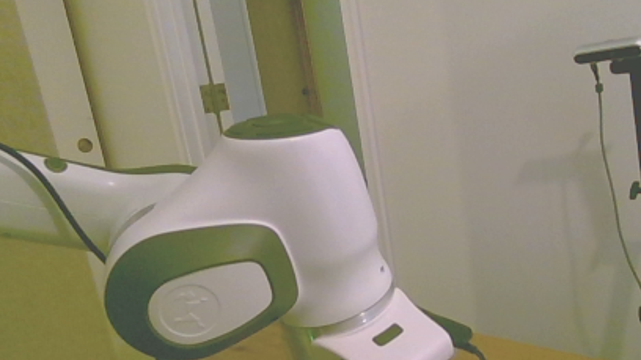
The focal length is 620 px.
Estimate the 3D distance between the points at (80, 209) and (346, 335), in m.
0.207
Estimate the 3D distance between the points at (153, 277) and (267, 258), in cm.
6.3
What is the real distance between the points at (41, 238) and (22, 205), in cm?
2.7
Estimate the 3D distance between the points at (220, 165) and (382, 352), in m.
0.155
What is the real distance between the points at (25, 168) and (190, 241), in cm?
14.9
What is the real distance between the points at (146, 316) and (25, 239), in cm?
14.3
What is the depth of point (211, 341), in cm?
36.7
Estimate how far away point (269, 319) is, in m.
0.381
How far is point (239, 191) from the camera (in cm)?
36.9
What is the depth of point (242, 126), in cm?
38.6
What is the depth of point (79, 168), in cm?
43.5
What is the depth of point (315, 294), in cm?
40.4
